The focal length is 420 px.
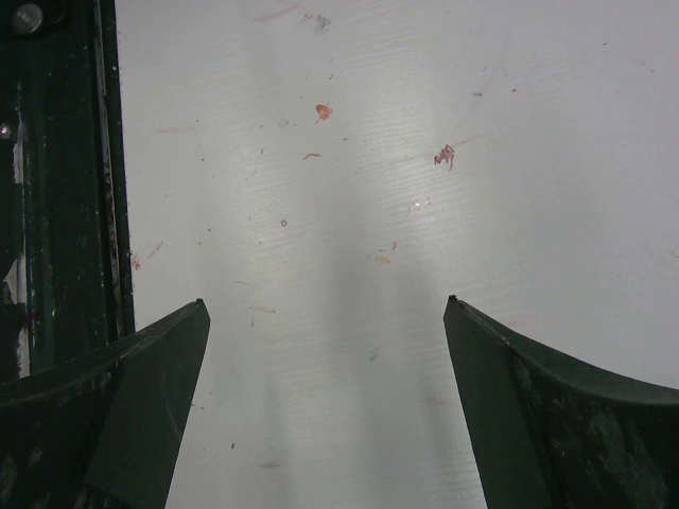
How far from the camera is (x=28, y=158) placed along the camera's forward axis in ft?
1.09

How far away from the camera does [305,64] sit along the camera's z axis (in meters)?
0.31

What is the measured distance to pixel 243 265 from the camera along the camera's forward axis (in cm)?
28.6

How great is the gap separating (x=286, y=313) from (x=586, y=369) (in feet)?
0.69

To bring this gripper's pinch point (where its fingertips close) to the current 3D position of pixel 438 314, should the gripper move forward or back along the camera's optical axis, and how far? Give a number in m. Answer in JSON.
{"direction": "forward", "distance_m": 0.110}

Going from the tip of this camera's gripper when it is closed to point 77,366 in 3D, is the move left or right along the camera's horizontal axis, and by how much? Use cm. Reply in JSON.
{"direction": "left", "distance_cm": 5.2}

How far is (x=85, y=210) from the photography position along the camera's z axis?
0.32 meters

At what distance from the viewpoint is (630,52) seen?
27.2 centimetres

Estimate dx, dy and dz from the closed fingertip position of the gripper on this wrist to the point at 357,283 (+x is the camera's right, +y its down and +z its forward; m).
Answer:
(0.016, -0.002, 0.122)

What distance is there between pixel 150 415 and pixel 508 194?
0.24 m

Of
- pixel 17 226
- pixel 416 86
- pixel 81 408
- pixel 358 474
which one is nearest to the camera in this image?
pixel 81 408

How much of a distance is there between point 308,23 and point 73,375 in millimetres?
309

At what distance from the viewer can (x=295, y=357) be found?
268 mm

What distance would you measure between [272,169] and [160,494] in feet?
0.74

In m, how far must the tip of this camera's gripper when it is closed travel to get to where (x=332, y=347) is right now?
0.12

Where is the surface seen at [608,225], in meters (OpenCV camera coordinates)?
(0.163, -0.019, 0.253)

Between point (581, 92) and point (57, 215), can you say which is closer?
point (581, 92)

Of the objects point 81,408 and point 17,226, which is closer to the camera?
point 81,408

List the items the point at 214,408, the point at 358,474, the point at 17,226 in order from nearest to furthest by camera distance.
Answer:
the point at 358,474
the point at 214,408
the point at 17,226

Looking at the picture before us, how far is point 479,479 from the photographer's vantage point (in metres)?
0.24

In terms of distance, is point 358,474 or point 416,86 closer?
point 358,474

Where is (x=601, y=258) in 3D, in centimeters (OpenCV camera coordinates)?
(15.7, 0.1, 25.0)

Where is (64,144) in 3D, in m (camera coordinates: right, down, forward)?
(-0.223, -0.090, 0.330)

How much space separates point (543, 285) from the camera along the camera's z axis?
9.95 inches

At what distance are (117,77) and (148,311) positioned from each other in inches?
7.73

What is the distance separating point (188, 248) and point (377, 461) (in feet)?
0.62

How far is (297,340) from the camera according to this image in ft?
0.89
